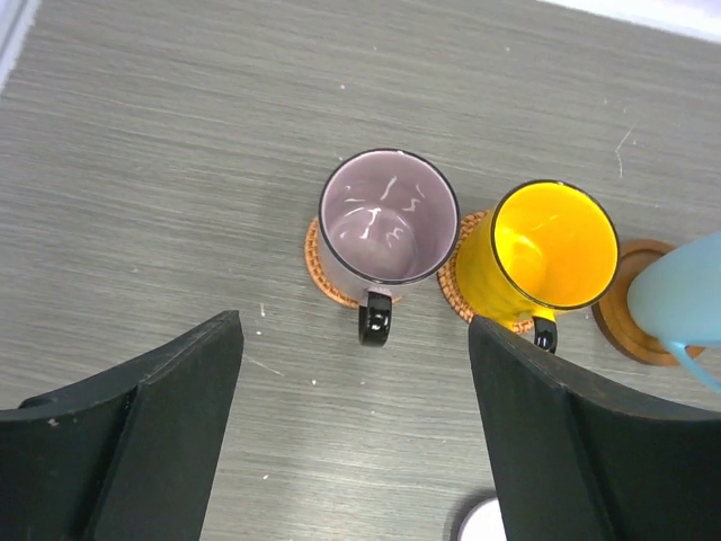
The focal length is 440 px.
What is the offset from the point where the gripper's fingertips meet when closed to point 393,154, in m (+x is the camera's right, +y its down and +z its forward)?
(0.023, -0.091, 0.128)

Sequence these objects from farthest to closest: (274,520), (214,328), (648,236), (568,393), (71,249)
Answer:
(648,236), (71,249), (274,520), (214,328), (568,393)

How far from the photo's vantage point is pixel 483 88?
415 mm

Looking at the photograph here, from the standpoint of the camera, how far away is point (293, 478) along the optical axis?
0.310 meters

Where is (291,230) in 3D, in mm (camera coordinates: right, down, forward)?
(-56, -34, 356)

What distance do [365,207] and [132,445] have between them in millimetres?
295

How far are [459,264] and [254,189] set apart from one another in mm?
175

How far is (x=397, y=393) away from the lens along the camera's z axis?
1.095ft

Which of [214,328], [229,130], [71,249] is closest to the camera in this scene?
[214,328]

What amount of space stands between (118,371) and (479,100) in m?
0.401

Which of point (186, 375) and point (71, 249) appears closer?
point (186, 375)

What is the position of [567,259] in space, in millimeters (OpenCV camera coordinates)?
(153, -9, 324)

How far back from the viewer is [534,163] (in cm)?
40.1

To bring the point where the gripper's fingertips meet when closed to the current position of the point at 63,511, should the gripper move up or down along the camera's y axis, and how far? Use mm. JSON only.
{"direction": "down", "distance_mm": 18}

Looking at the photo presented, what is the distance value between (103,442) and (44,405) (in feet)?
0.037

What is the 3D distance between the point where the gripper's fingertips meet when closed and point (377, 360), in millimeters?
196

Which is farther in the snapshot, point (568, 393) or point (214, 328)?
point (214, 328)

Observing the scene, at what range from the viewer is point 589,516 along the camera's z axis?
0.242 ft

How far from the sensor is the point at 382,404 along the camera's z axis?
33.0 cm

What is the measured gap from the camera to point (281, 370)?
32.7 cm

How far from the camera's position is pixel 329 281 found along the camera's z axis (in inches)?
12.43

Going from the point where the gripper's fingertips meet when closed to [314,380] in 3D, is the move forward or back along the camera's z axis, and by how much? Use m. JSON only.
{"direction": "forward", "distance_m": 0.179}

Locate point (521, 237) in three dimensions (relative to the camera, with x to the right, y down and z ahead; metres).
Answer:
(0.130, -0.028, 0.356)

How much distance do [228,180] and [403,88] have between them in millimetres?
181

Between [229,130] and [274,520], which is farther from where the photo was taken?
[229,130]

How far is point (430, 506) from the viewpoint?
1.038 ft

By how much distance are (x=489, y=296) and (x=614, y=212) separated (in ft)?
0.616
